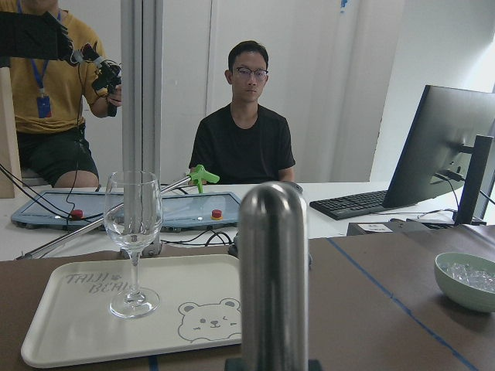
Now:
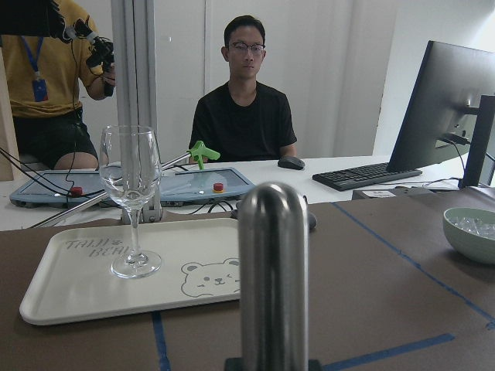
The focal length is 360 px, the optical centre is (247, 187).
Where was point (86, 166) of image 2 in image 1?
[87, 185]
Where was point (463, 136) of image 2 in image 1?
[458, 172]
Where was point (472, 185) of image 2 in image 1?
[465, 222]
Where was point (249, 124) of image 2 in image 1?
[249, 147]
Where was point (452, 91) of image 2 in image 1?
[447, 131]
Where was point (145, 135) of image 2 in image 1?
[148, 184]
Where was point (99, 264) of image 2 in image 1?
[98, 302]
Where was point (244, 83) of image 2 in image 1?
[245, 106]
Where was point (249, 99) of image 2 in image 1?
[250, 122]
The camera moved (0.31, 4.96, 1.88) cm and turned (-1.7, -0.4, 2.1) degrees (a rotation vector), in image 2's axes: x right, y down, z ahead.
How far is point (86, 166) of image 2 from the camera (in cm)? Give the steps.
Match in image 1: (87, 185)
Lens distortion: small
Corrected for the turn = (87, 185) rotated by (1.7, 0.4, -2.1) degrees = (90, 180)
Disparity in y = 180 - 166 = 14 px
Pixels from centre = 180 - 187 = -7 px
Depth = (focal length * move down - pixels from centre * move ahead) / disparity = (360 * 4.96 - (-7) * 1.88) / 14 = (1785.6 - (-13.16)) / 14 = 1798.76 / 14 = 128.5 cm
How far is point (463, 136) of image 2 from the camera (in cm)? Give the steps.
Match in image 1: (458, 172)
Lens distortion: small
Corrected for the turn = (458, 172) rotated by (1.7, 0.4, -2.1) degrees = (461, 153)
Disparity in y = 153 - 136 = 17 px
Pixels from centre = 153 - 187 = -34 px
Depth = (focal length * move down - pixels from centre * move ahead) / disparity = (360 * 4.96 - (-34) * 1.88) / 17 = (1785.6 - (-63.92)) / 17 = 1849.52 / 17 = 108.8 cm
